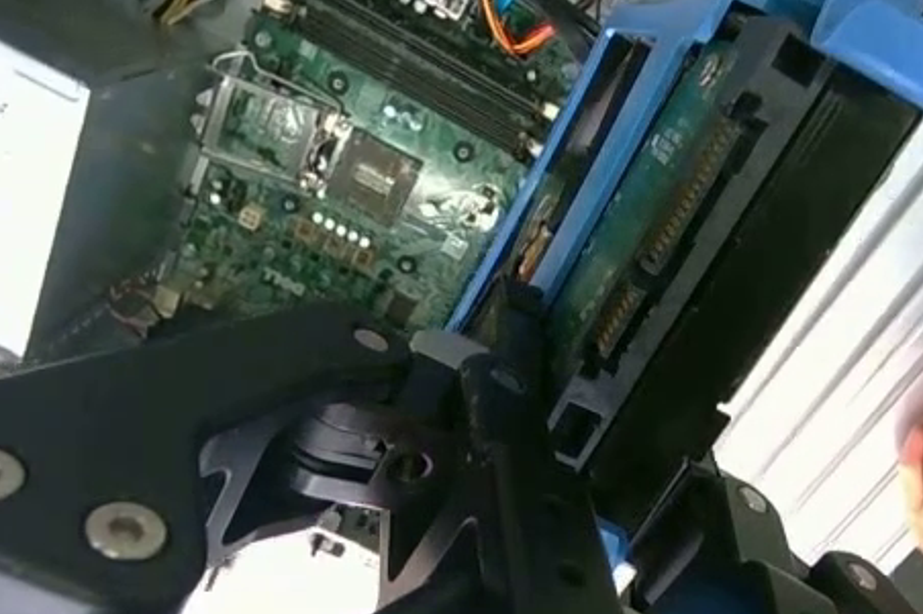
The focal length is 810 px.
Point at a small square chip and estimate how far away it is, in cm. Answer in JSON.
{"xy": [374, 178], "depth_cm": 45.4}
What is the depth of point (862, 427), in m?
0.544
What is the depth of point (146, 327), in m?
0.428
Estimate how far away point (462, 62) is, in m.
0.411
